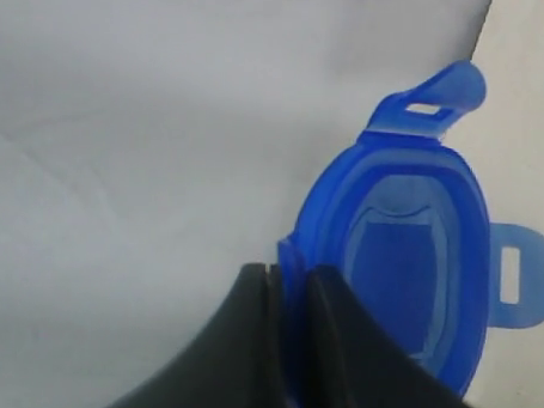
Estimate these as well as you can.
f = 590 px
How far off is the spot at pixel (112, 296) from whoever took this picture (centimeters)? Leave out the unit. 39.0
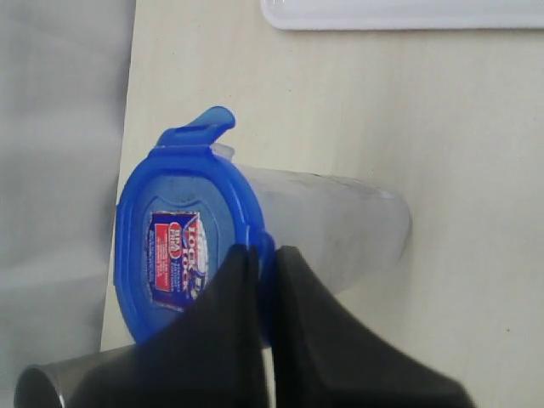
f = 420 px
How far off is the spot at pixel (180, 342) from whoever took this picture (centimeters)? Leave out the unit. 6.8
